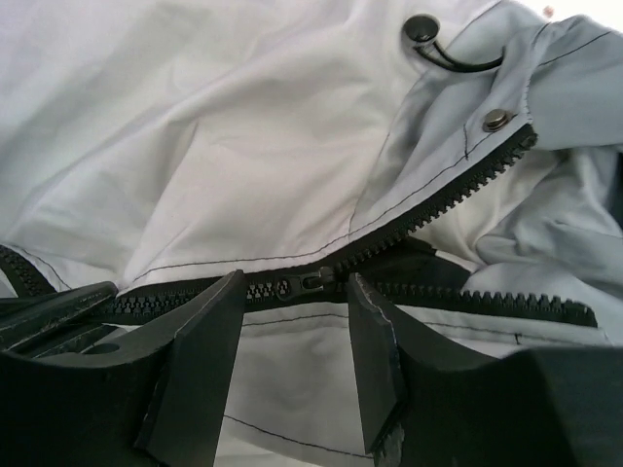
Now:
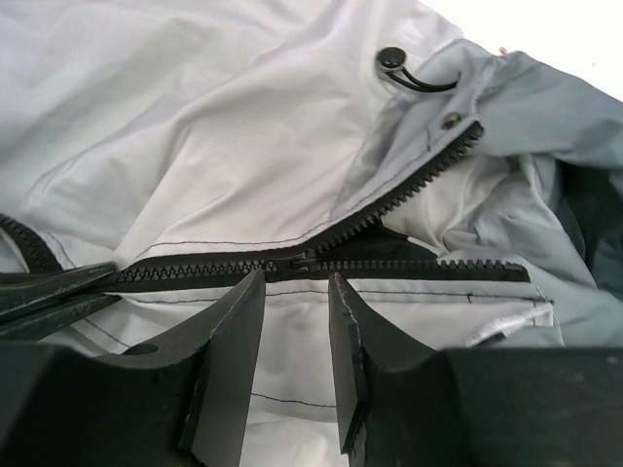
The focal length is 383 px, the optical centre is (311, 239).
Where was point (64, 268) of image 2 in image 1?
[58, 290]
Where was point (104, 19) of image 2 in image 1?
[81, 8]
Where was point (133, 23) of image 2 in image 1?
[114, 10]
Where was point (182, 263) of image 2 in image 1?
[187, 288]
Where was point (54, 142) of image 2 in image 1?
[38, 155]
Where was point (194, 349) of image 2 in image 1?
on the gripper
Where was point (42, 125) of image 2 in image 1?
[24, 137]
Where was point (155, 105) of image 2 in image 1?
[145, 106]
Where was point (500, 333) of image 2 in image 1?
hidden
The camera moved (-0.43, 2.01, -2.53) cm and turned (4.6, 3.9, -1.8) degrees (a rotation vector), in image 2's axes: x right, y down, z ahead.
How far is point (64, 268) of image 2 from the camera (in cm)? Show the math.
Match in image 1: (58, 290)
Lens distortion: small
With the camera's turn undone = (58, 290) rotated by (-4.6, -3.9, 1.8) degrees = (13, 316)
Shift in x = 13 - 64 = -51 px
Pixels from centre = 13 - 311 = -298 px
Depth = (focal length * move right - pixels from centre * move ahead) / shift = (383 * (-0.43) - (-298) * (-2.53)) / (-51) = (-164.69 - 753.94) / (-51) = -918.63 / (-51) = 18.0 cm
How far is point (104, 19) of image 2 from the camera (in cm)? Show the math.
Match in image 1: (81, 8)
Lens distortion: small
With the camera's turn undone = (81, 8) rotated by (-4.6, -3.9, 1.8) degrees = (63, 32)
Shift in x = 63 - 104 = -41 px
Pixels from centre = 63 - 311 = -248 px
Depth = (focal length * move right - pixels from centre * move ahead) / shift = (383 * (-0.43) - (-248) * (-2.53)) / (-41) = (-164.69 - 627.44) / (-41) = -792.13 / (-41) = 19.3 cm
